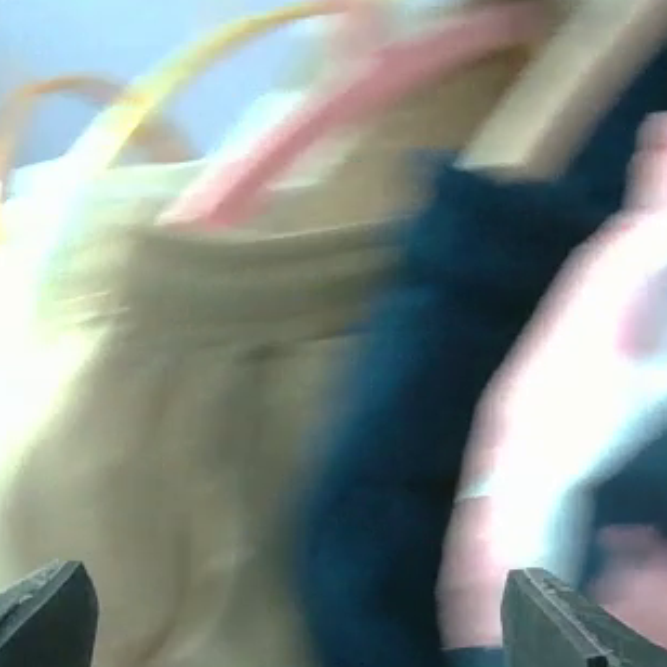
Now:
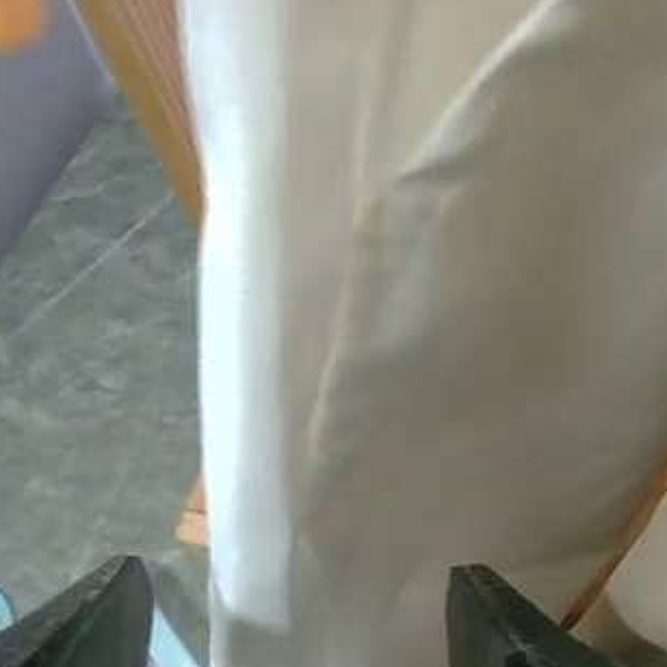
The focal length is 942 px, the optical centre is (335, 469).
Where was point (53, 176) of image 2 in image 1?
hidden
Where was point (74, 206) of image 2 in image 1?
hidden
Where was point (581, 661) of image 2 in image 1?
on the gripper
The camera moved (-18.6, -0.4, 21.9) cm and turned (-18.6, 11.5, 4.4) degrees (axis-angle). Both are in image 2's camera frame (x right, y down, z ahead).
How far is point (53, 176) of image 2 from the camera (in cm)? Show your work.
Match in image 1: hidden, so can't triangulate
Depth ≈ 73.4 cm
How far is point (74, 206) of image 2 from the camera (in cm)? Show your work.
Match in image 1: hidden, so can't triangulate
Depth ≈ 68.4 cm
